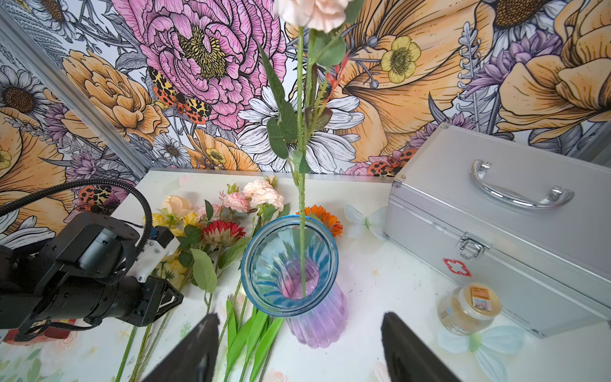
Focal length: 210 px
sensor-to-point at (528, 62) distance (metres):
0.325
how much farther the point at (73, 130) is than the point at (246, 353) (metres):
0.250
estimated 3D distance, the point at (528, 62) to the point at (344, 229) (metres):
0.386
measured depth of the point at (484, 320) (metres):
0.264
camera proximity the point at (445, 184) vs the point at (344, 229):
point at (445, 184)
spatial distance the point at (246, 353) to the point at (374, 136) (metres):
0.468
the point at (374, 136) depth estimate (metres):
0.480
